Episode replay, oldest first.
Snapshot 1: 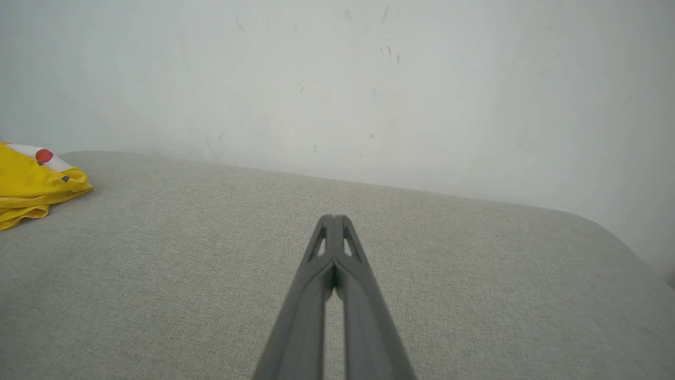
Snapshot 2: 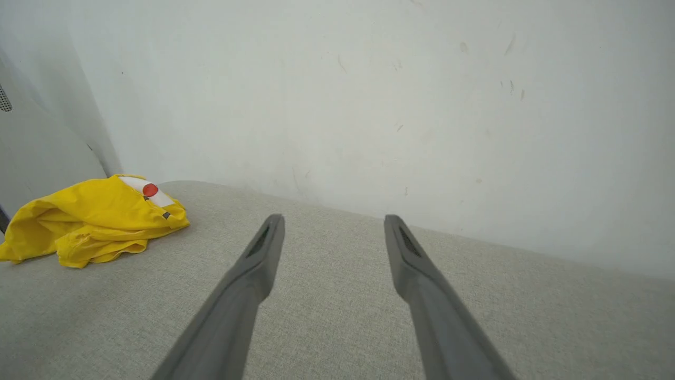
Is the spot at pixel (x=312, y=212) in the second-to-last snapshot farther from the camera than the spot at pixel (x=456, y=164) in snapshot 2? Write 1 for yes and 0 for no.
0
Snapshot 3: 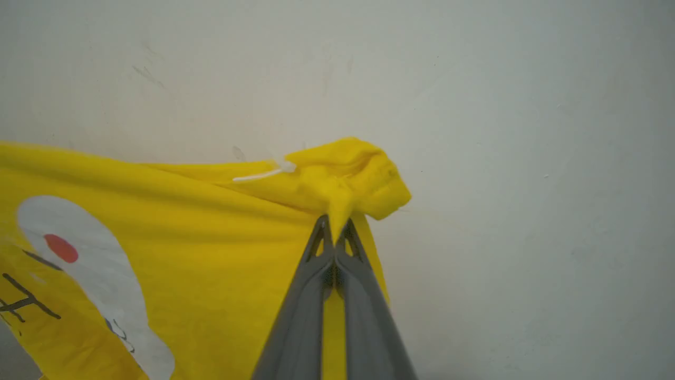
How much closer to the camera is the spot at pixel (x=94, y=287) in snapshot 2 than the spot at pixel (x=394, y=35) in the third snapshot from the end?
7.0 inches
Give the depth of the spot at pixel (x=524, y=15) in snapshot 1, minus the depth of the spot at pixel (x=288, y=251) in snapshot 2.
3.1 inches
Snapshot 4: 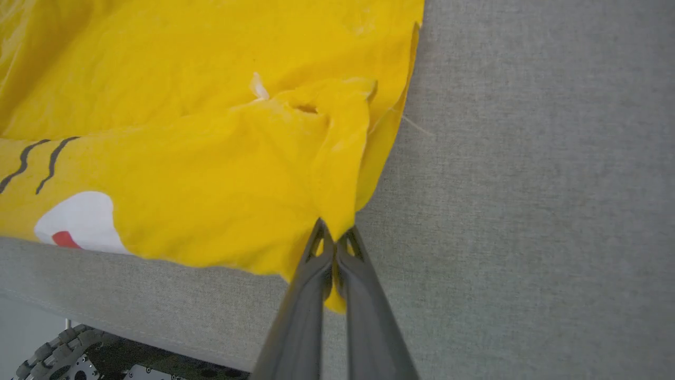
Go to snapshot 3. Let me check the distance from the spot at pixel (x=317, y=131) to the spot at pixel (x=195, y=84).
~4.5 inches
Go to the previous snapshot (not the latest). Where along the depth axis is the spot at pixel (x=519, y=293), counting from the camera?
~12.0 inches
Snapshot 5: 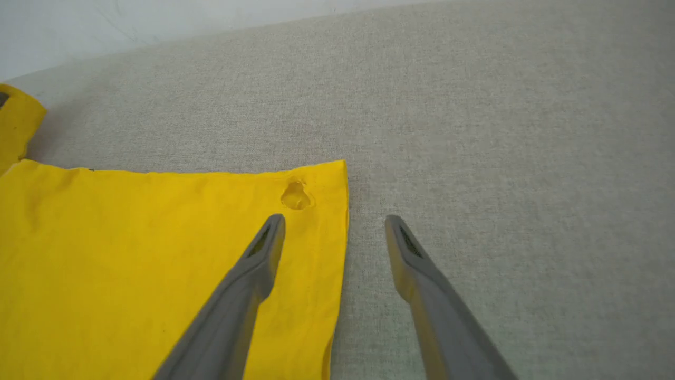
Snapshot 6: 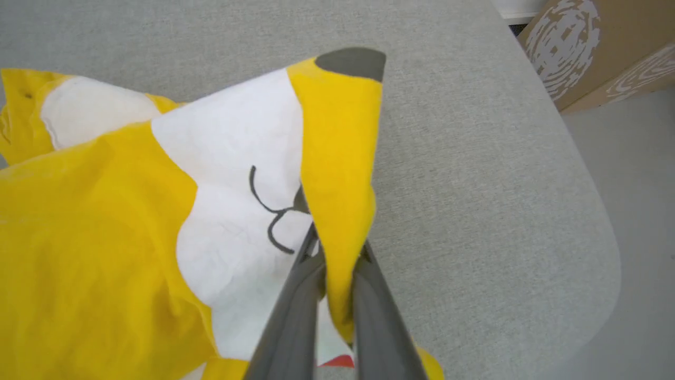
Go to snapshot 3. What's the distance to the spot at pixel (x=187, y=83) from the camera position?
~9.0 inches
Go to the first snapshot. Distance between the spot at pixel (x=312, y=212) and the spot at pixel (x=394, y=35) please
~13.6 inches
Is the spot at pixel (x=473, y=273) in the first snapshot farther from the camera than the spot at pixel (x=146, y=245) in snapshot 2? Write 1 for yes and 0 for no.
0
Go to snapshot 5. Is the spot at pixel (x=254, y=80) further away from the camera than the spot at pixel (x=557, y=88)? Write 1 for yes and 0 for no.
1
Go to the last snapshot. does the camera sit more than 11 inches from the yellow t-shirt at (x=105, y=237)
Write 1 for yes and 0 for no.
0
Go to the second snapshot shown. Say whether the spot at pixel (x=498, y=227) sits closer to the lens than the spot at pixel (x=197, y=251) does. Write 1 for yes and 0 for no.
0
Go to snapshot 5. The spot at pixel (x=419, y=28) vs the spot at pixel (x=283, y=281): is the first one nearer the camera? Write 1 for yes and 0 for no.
0
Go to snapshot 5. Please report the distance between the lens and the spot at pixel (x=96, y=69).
~13.3 inches
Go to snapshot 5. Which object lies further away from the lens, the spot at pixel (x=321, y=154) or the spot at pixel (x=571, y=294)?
the spot at pixel (x=321, y=154)
